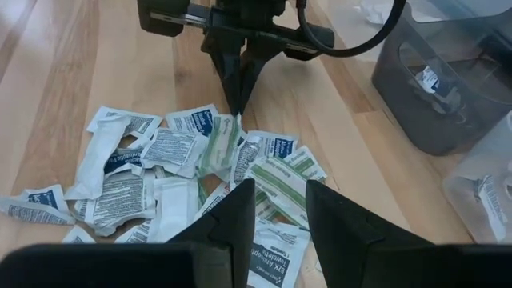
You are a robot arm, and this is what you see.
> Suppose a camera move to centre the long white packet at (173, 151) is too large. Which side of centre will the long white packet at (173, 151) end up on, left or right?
right
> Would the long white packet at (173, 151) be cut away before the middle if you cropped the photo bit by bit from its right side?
no
